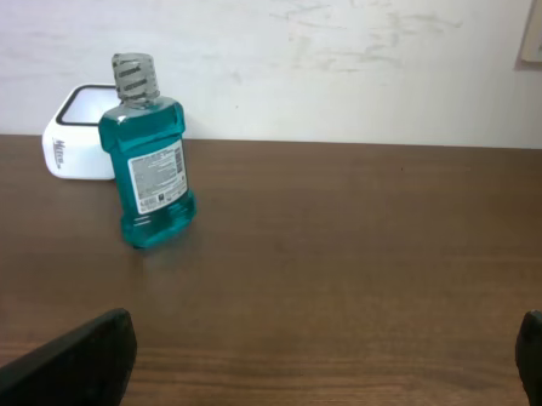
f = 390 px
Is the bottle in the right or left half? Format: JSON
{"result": "left"}

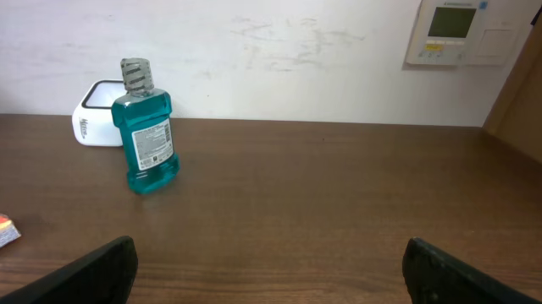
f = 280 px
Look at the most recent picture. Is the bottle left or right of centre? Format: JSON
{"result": "left"}

